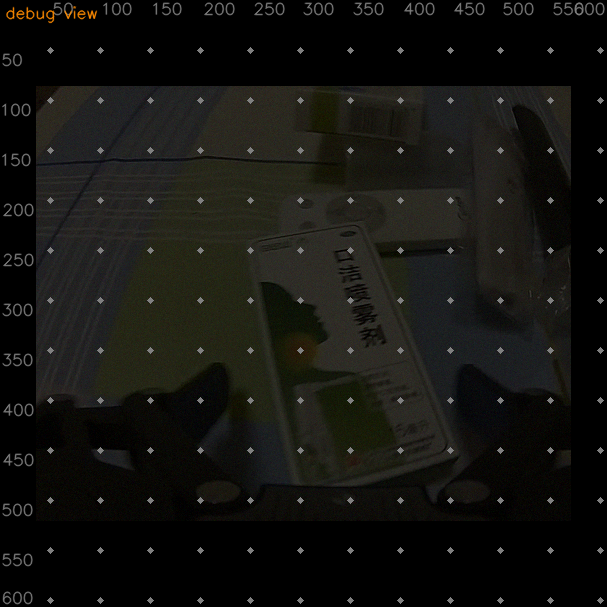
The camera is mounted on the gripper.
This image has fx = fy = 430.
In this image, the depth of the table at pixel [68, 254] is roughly 22.9 cm.
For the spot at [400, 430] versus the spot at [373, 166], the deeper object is the spot at [373, 166].
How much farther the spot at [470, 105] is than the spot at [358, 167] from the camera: 7.7 cm.
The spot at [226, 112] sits 30.3 cm from the camera.
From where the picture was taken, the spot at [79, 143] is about 29.5 cm away.
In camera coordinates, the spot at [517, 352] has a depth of 17.9 cm.
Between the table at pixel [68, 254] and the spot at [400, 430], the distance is 21.0 cm.
